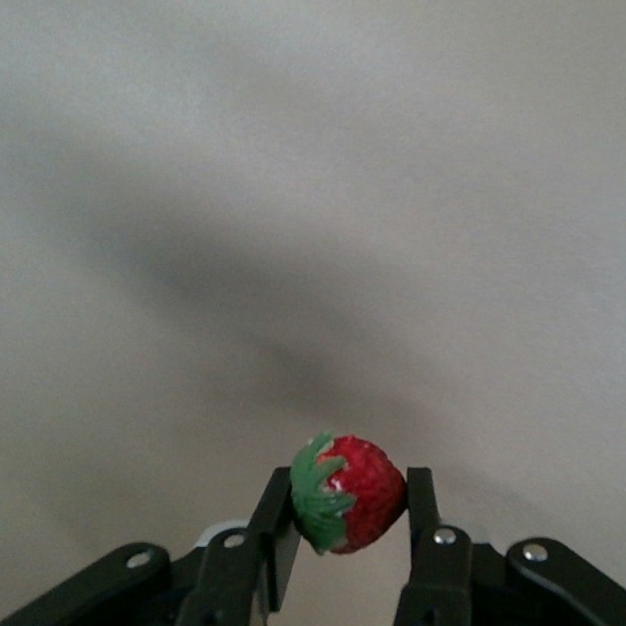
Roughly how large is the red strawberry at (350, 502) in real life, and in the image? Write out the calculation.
True size ~ 3.2 cm
Opposite edges: (305, 445), (377, 536)
Size in the image = sqrt((377 - 305)**2 + (536 - 445)**2) = 116 px
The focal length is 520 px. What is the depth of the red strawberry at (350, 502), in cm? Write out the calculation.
Distance = focal length * true size / size in the image = 520 * 3.2 / 116 = 14.3 cm
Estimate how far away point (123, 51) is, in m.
0.266
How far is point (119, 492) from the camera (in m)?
0.261
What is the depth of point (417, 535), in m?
0.122
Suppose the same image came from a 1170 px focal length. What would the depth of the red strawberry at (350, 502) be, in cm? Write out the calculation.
Distance = focal length * true size / size in the image = 1170 * 3.2 / 116 = 32.3 cm
